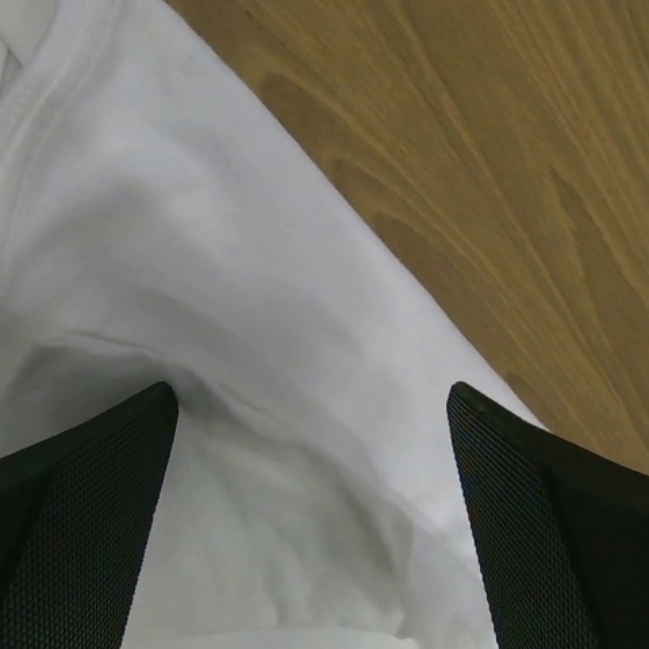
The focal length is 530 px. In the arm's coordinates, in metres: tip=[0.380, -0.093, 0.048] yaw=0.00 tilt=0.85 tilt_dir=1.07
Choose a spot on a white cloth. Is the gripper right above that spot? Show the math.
White cloth: at (133, 233)
Spot straight below the gripper: (280, 382)
Error right in the picture ≈ -0.041 m
Error up in the picture ≈ 0.046 m
Picture right, in the arm's axes = (cos(yaw), sin(yaw)) = (cos(0.00), sin(0.00)) = (1.000, 0.000)
Picture up, in the arm's axes = (-sin(yaw), cos(yaw)) = (0.000, 1.000)
Move = error right · picture right + error up · picture up = -0.041 · (1.000, 0.000) + 0.046 · (0.000, 1.000) = (-0.041, 0.046) m
Goal = tip + move = (0.380, -0.093) + (-0.041, 0.046) = (0.339, -0.047) m
Length of the move = √((-0.041)² + 0.046²) = 0.062 m
Lined up (within 0.02 m)? 0.062 ≥ 0.02, so no
